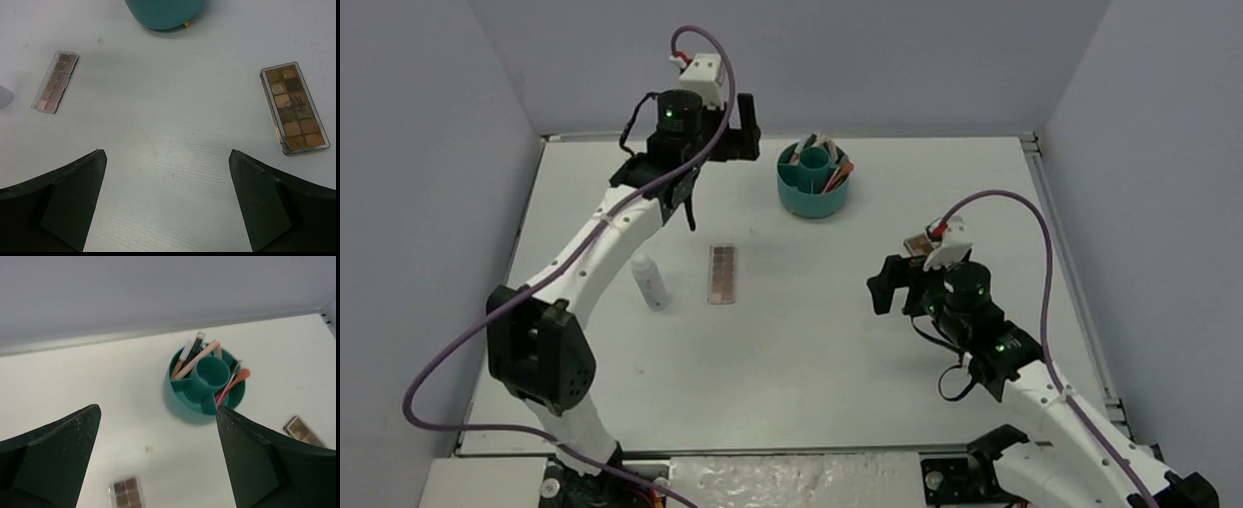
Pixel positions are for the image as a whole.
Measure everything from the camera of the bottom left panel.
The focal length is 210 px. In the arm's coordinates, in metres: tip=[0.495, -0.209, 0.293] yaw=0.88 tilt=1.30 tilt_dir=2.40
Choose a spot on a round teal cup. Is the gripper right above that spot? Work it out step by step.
Round teal cup: at (202, 397)
Where the gripper would land: (136, 449)
Error right in the picture ≈ 0.115 m
Error up in the picture ≈ 0.092 m
Picture right, in the arm's axes = (cos(yaw), sin(yaw)) = (cos(0.88), sin(0.88)) = (0.637, 0.771)
Picture up, in the arm's axes = (-sin(yaw), cos(yaw)) = (-0.771, 0.637)
Move = error right × picture right + error up × picture up = 0.115 × (0.637, 0.771) + 0.092 × (-0.771, 0.637) = (0.002, 0.147) m
Goal = tip + move = (0.495, -0.209) + (0.002, 0.147) = (0.497, -0.062) m
Distance to move = √(0.002² + 0.147²) = 0.147 m
Lined up (within 0.02 m)? 0.147 ≥ 0.02, so no
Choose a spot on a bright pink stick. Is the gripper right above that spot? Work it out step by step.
Bright pink stick: at (222, 396)
Where the gripper would land: (136, 449)
Error right in the picture ≈ 0.150 m
Error up in the picture ≈ 0.093 m
Picture right, in the arm's axes = (cos(yaw), sin(yaw)) = (cos(0.88), sin(0.88)) = (0.637, 0.771)
Picture up, in the arm's axes = (-sin(yaw), cos(yaw)) = (-0.771, 0.637)
Move = error right × picture right + error up × picture up = 0.150 × (0.637, 0.771) + 0.093 × (-0.771, 0.637) = (0.024, 0.175) m
Goal = tip + move = (0.495, -0.209) + (0.024, 0.175) = (0.519, -0.034) m
Distance to move = √(0.024² + 0.175²) = 0.177 m
Lined up (within 0.02 m)? 0.177 ≥ 0.02, so no
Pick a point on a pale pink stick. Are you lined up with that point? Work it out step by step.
Pale pink stick: at (200, 355)
Where the gripper would land: (136, 449)
Error right in the picture ≈ 0.099 m
Error up in the picture ≈ 0.157 m
Picture right, in the arm's axes = (cos(yaw), sin(yaw)) = (cos(0.88), sin(0.88)) = (0.637, 0.771)
Picture up, in the arm's axes = (-sin(yaw), cos(yaw)) = (-0.771, 0.637)
Move = error right × picture right + error up × picture up = 0.099 × (0.637, 0.771) + 0.157 × (-0.771, 0.637) = (-0.058, 0.176) m
Goal = tip + move = (0.495, -0.209) + (-0.058, 0.176) = (0.437, -0.033) m
Distance to move = √((-0.058)² + 0.176²) = 0.185 m
Lined up (within 0.02 m)? 0.185 ≥ 0.02, so no
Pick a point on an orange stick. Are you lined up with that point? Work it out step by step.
Orange stick: at (240, 378)
Where the gripper would land: (136, 449)
Error right in the picture ≈ 0.178 m
Error up in the picture ≈ 0.121 m
Picture right, in the arm's axes = (cos(yaw), sin(yaw)) = (cos(0.88), sin(0.88)) = (0.637, 0.771)
Picture up, in the arm's axes = (-sin(yaw), cos(yaw)) = (-0.771, 0.637)
Move = error right × picture right + error up × picture up = 0.178 × (0.637, 0.771) + 0.121 × (-0.771, 0.637) = (0.020, 0.214) m
Goal = tip + move = (0.495, -0.209) + (0.020, 0.214) = (0.515, 0.005) m
Distance to move = √(0.020² + 0.214²) = 0.215 m
Lined up (within 0.02 m)? 0.215 ≥ 0.02, so no
